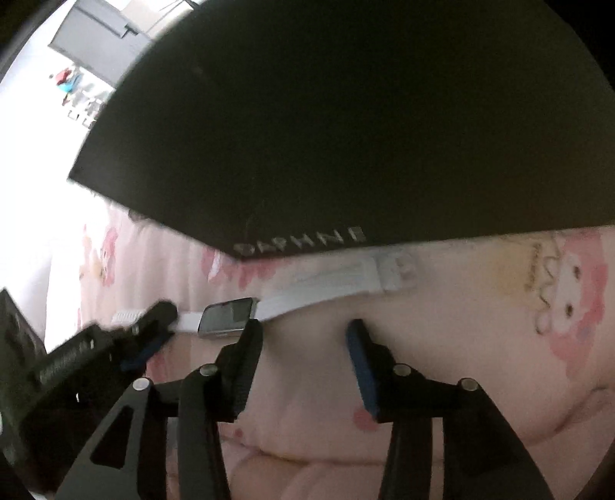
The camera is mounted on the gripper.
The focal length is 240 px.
What is the depth value of the spot at (x=464, y=352) (centimetres)?
around 8.1 centimeters
What's the z-distance of the spot at (x=187, y=258) from the camera (centimetres)?
around 15.3 centimeters
If you measured from the camera, would the spot at (x=172, y=282) or the spot at (x=284, y=331) be closer?
the spot at (x=284, y=331)
Is the gap between the camera and the spot at (x=471, y=343) smaller than 5 centimeters? Reply YES or NO.
NO
Using depth, how far is the spot at (x=172, y=282) from the spot at (x=187, y=258) (centimetres)?
around 2.2 centimeters
camera to the spot at (x=371, y=457) distance pls
Use centimetres.
around 8.7 centimeters
Under 7 centimeters from the camera, the spot at (x=354, y=239)? Reply YES or NO.
NO
